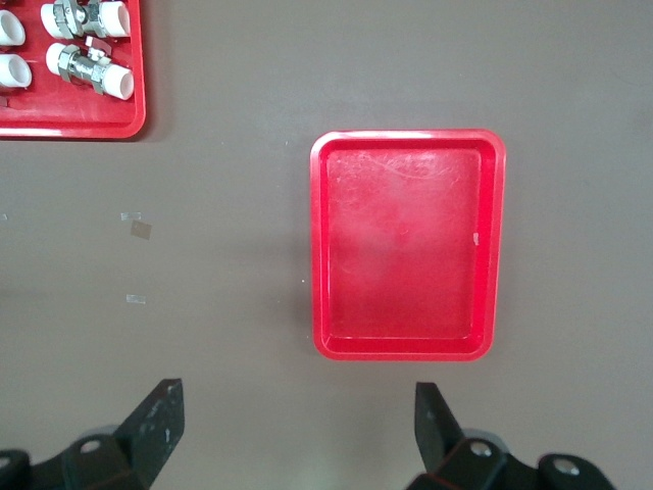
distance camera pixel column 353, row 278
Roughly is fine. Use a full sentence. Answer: From the lens, pixel column 353, row 278 is about 0.60 m away.
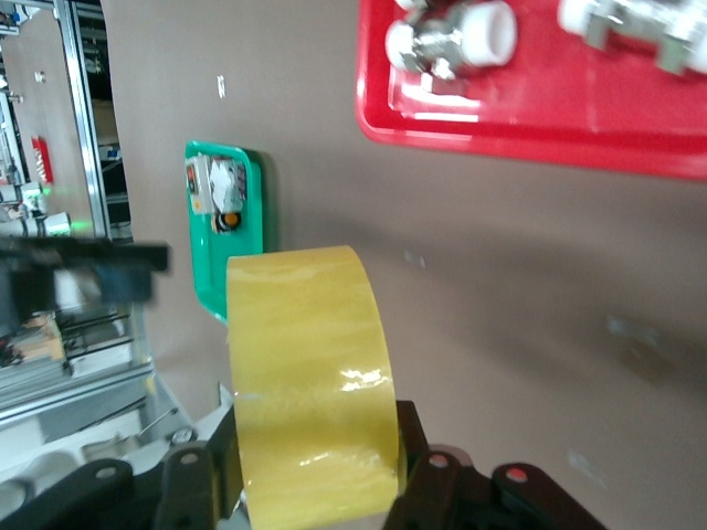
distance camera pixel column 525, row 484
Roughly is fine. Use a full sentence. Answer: From the lens, pixel column 525, row 484 is about 0.10 m away.
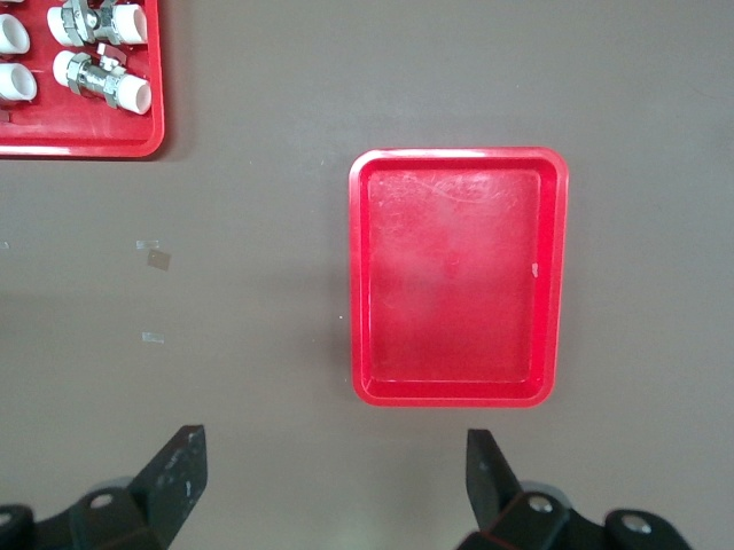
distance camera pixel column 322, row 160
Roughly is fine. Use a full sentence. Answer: From the lens, pixel column 322, row 160 is about 0.56 m away.
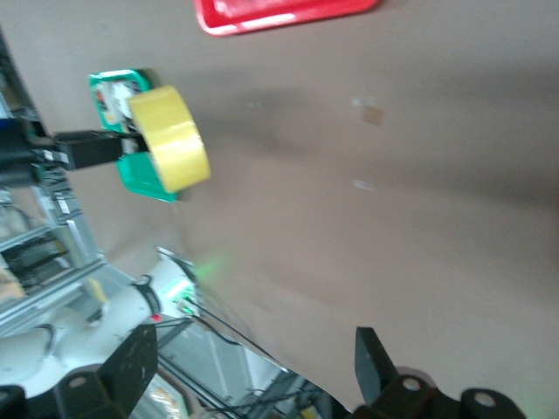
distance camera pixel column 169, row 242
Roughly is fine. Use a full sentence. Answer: From the lens, pixel column 169, row 242 is about 1.07 m away.
